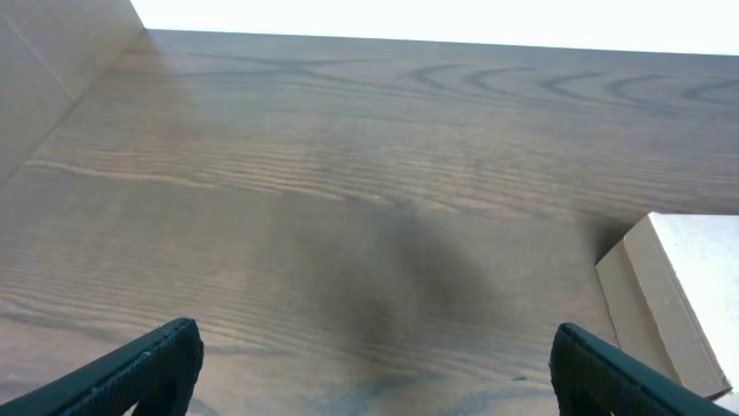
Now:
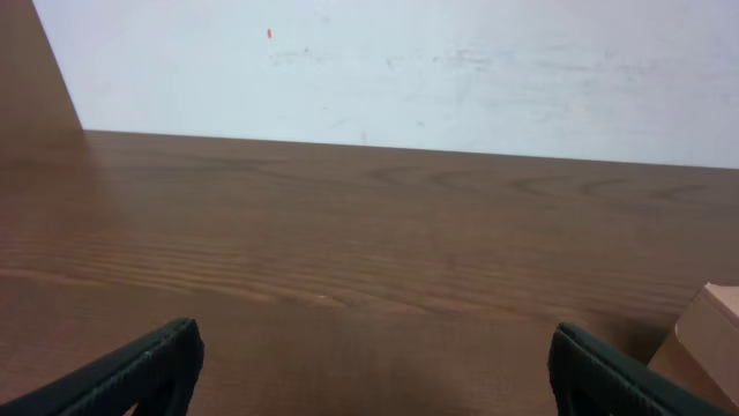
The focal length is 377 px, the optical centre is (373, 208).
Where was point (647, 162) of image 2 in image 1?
[691, 52]
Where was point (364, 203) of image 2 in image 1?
[407, 109]
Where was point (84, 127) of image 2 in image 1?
[147, 27]
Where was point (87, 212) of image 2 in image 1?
[182, 122]
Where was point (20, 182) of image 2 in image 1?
[119, 92]
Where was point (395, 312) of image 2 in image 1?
[431, 209]
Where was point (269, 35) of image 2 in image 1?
out of view
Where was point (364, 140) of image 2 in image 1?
[406, 33]
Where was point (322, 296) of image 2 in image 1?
[377, 196]
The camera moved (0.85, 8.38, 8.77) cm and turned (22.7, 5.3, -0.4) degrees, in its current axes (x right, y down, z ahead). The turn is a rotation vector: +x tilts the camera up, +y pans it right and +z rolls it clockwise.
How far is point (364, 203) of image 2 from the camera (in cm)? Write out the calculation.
Match in image 1: (407, 109)
Lens distortion: small
Corrected for the turn = (407, 109) rotated by (-22.7, -5.3, 0.4) degrees = (371, 261)
Parallax in y = 261 − 203 = 58 px
Pixels from centre = 261 − 208 = 53 px
Depth = (focal length × move down − pixels from centre × move ahead) ÷ parallax = (377 × 8.38 − 53 × 8.77) ÷ 58 = (3159.26 − 464.81) ÷ 58 = 2694.45 ÷ 58 = 46.5 cm
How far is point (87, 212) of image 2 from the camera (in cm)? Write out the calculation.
Match in image 1: (182, 122)
Lens distortion: small
Corrected for the turn = (182, 122) rotated by (-22.7, -5.3, 0.4) degrees = (138, 272)
Parallax in y = 272 − 212 = 60 px
Pixels from centre = 272 − 208 = 64 px
Depth = (focal length × move down − pixels from centre × move ahead) ÷ parallax = (377 × 8.38 − 64 × 8.77) ÷ 60 = (3159.26 − 561.28) ÷ 60 = 2597.98 ÷ 60 = 43.3 cm
